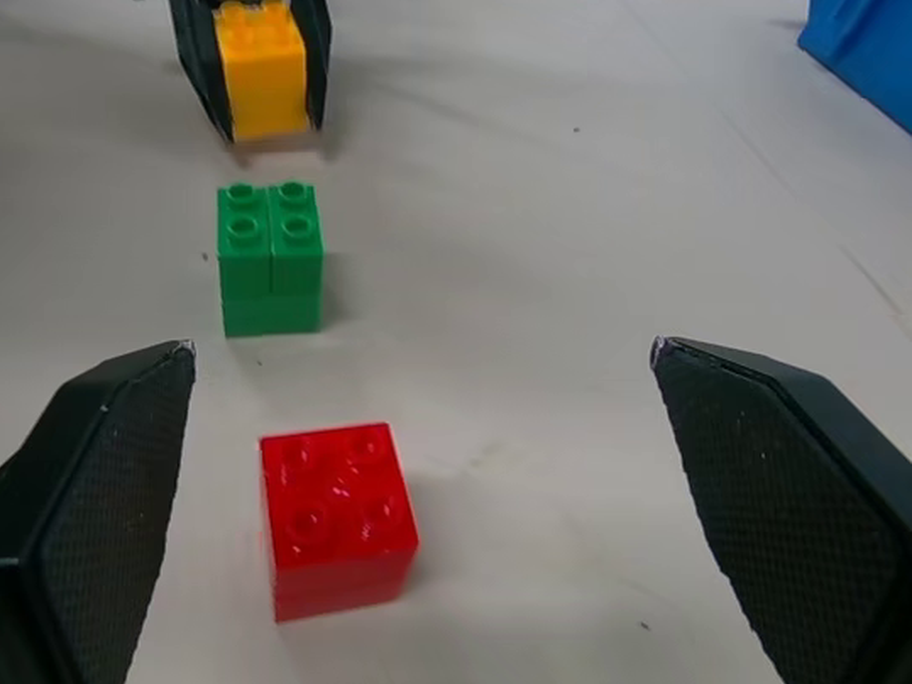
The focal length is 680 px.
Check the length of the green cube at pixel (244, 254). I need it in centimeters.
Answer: 3.5 cm.
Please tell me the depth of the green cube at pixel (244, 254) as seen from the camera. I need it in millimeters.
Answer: 192 mm.
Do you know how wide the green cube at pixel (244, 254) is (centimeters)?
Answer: 1.5 cm.
